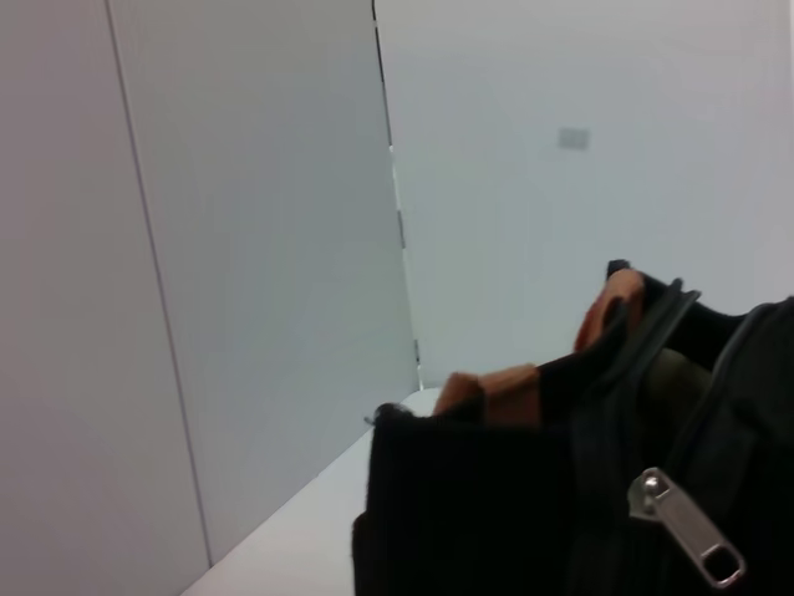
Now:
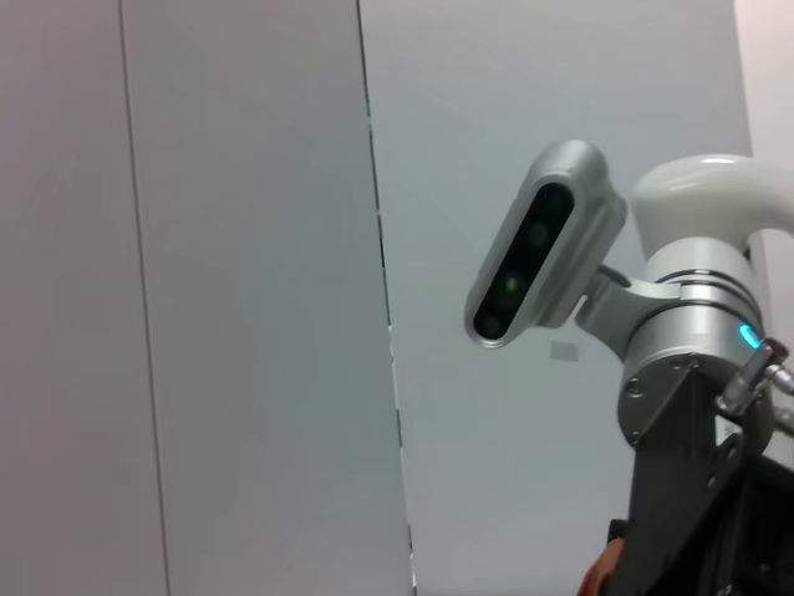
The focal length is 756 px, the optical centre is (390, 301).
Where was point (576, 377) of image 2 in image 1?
[583, 164]
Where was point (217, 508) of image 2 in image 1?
[219, 294]
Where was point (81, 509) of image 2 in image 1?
[79, 287]
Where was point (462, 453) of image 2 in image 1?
[465, 248]
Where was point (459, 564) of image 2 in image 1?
[463, 354]
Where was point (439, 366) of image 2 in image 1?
[441, 160]
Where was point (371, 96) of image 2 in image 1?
out of view
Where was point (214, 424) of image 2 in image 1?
[209, 212]
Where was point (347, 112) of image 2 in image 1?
out of view
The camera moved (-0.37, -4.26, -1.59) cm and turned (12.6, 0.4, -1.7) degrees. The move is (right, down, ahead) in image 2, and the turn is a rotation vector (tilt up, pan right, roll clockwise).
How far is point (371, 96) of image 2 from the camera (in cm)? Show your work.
In image 1: out of view, so can't triangulate
Depth by eye ≈ 91.8 cm
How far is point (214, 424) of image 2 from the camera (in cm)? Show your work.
In image 1: (209, 212)
Lens distortion: small
Without the rotation = (209, 212) rotated by (-12.6, -0.4, 1.7) degrees = (204, 373)
Shift in y = 373 - 424 = -51 px
Pixels from centre = 373 - 301 = 72 px
Depth = (focal length · move down - pixels from centre · move ahead) / shift = (756 · (-4.26) - 72 · (-1.59)) / (-51) = (-3220.56 - (-114.48)) / (-51) = -3106.08 / (-51) = 60.9 cm
